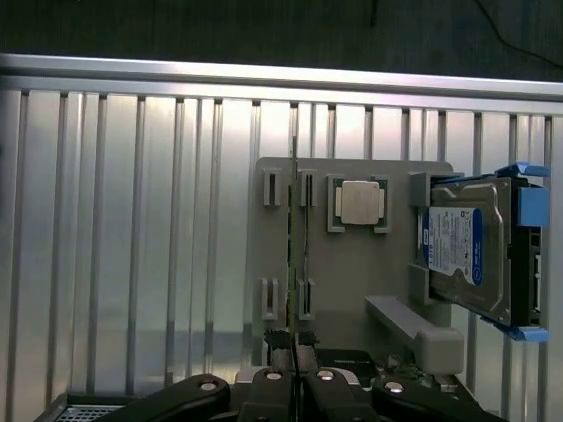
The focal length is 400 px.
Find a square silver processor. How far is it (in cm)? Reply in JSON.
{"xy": [362, 202], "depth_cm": 39.4}
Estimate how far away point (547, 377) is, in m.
0.421
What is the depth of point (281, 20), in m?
1.283
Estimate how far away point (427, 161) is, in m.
0.413
